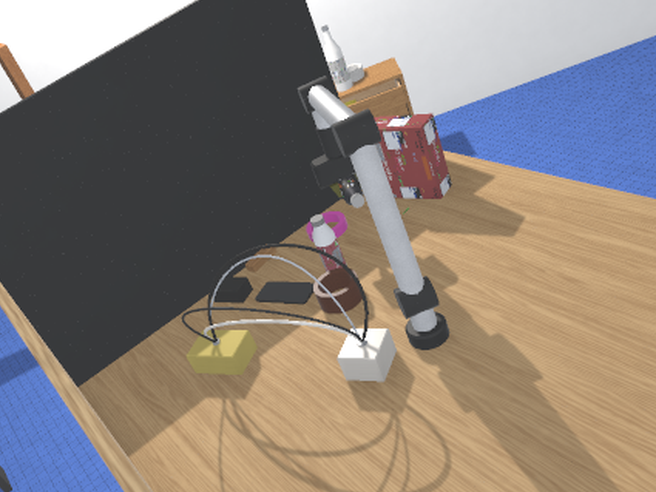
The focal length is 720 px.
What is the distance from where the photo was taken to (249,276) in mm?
1779

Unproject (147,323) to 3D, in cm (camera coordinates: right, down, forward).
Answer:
(-52.4, 22.3, 205.9)

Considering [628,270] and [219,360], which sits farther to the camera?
[219,360]

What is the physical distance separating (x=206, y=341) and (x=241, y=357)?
0.10 metres

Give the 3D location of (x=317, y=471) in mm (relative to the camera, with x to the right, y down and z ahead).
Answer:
(-18, 381, 1208)

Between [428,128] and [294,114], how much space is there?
0.58 metres

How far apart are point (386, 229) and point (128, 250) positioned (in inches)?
37.70

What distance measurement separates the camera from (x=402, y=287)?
4.319 ft

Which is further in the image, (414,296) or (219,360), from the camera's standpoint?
(219,360)

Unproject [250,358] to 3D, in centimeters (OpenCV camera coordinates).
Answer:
(-16.2, 23.7, 150.8)

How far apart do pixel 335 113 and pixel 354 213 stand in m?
0.59

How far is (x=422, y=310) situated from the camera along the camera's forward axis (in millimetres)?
1325

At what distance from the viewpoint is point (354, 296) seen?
153.4cm

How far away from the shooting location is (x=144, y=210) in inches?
77.21

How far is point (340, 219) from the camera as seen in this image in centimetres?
180.9

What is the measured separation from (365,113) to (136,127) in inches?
35.28

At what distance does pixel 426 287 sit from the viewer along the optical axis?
131.6cm

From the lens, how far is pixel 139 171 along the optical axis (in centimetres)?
192.4

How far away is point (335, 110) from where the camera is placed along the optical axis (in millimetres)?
1305

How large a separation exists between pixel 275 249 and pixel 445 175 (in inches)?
17.67
